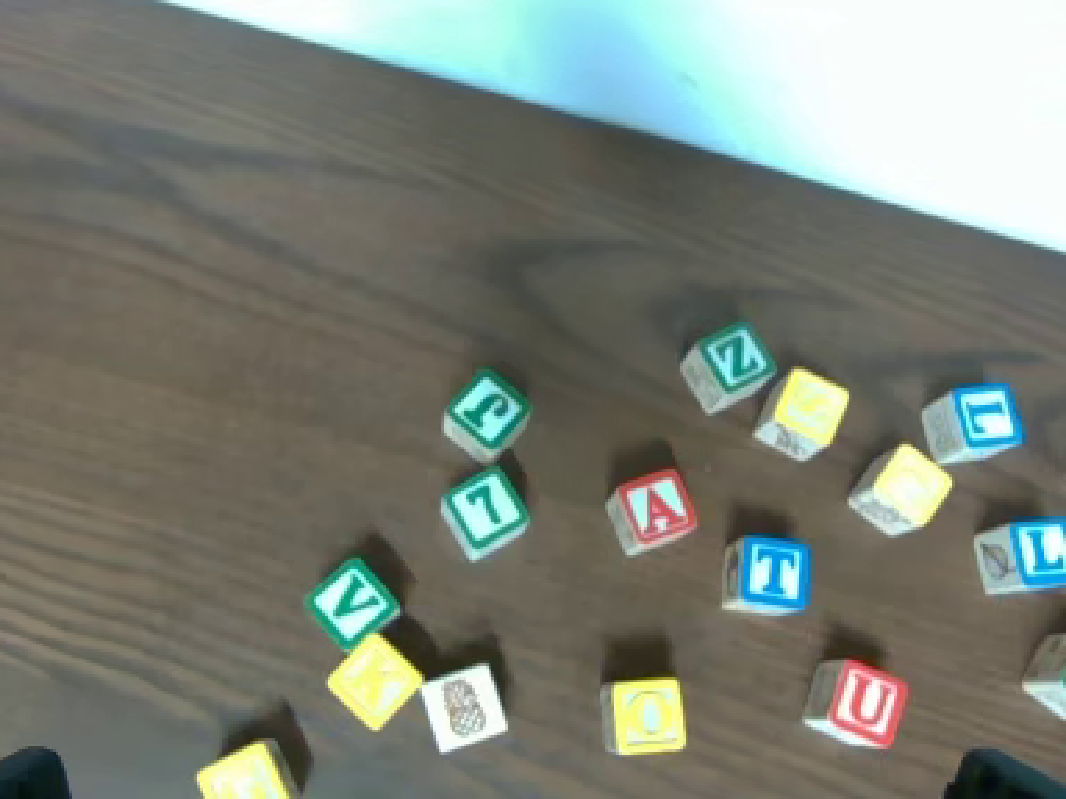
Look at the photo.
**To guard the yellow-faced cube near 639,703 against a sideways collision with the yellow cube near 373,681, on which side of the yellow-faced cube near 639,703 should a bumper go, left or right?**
left

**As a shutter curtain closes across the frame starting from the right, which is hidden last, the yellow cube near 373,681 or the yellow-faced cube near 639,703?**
the yellow cube

